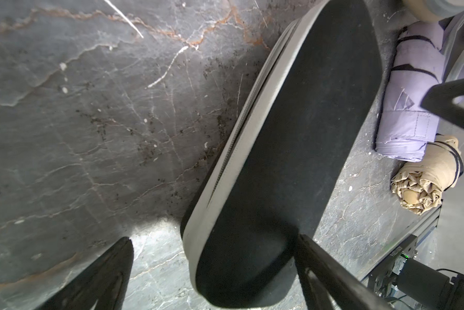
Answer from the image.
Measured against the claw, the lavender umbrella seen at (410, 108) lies right.
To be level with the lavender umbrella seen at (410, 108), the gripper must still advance 5.6 in.
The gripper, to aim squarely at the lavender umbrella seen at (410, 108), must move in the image up.
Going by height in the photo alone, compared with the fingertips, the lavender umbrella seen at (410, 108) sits higher.
